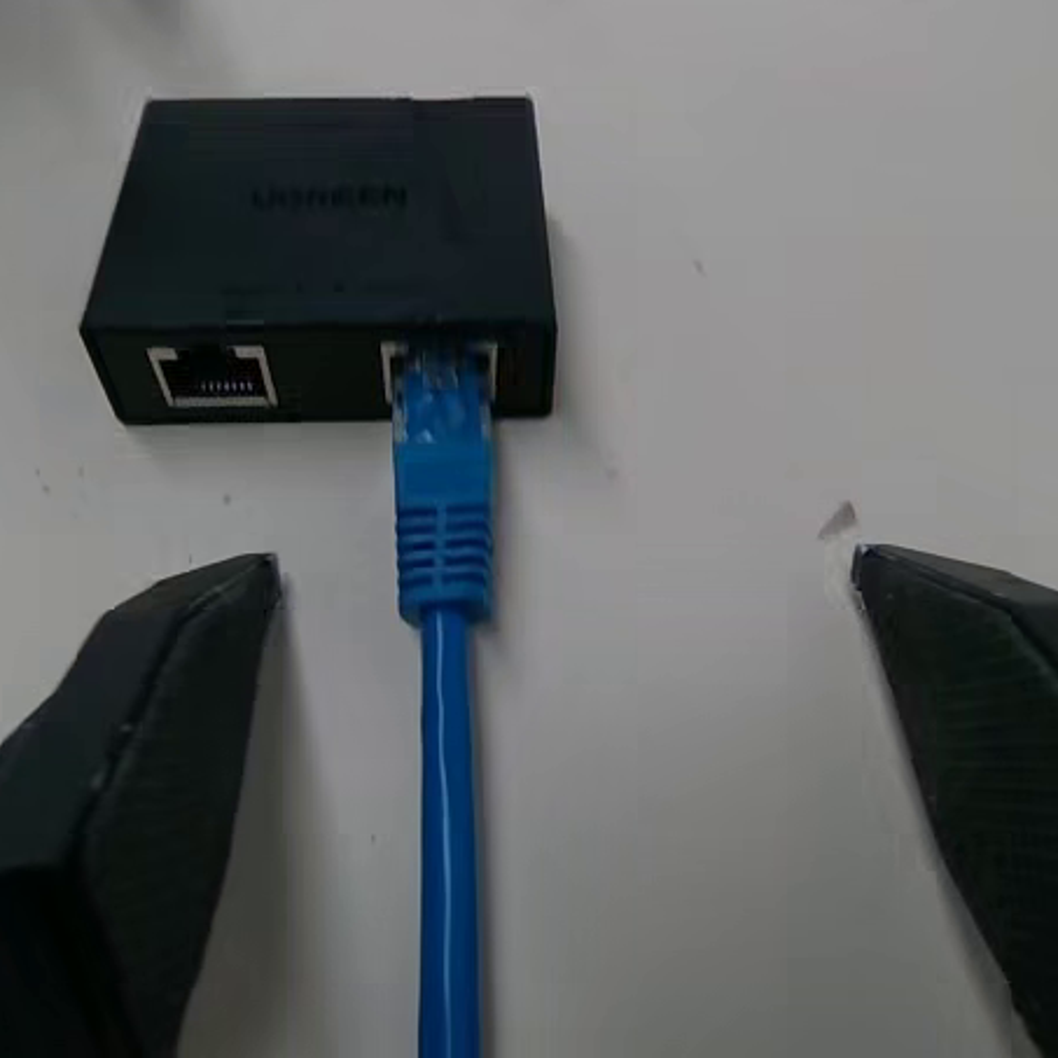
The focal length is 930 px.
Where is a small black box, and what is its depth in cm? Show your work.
Position in the image: (293, 241)
Edges: (101, 262), (547, 258)
Span in pixels = √((547 - 101)² + (262 - 258)²) = 446 px
True span ≈ 5.2 cm
Depth = focal length × true span / span in pixels = 930 × 5.2 / 446 = 10.8 cm
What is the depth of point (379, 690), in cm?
9.8
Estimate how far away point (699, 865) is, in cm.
8.9
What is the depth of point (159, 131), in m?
0.12
